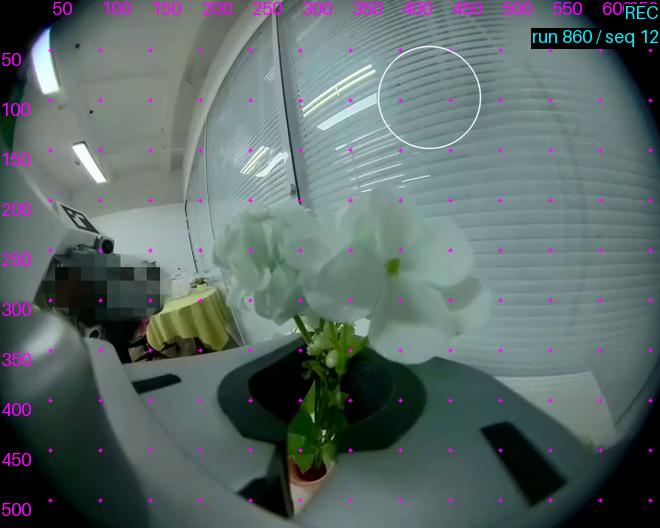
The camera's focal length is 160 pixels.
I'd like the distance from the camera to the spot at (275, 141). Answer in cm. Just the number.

39.7

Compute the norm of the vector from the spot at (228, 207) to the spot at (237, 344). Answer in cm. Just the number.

162.3

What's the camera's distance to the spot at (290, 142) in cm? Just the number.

36.3

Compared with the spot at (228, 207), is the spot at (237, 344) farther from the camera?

yes

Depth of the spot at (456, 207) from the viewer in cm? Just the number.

19.8

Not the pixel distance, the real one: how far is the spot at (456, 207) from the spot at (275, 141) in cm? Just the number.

50.8

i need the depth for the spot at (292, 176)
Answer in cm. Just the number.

38.2

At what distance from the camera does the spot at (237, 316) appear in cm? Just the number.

119.8

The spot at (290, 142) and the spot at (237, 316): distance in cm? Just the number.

133.6

